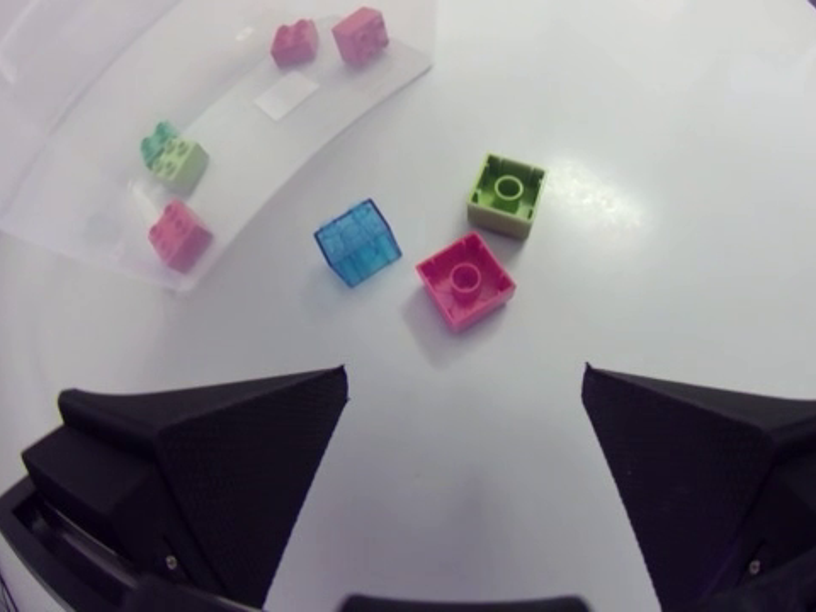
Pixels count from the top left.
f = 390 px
- In a mirror-image copy of the picture, is the pink brick seen at x=179, y=249 farther right than the lime green brick seen at x=504, y=198?
- Yes
- If the robot grabbed the lime green brick seen at x=504, y=198 when it meant to grab the pink brick seen at x=179, y=249, did it err to the right or left?
- Right
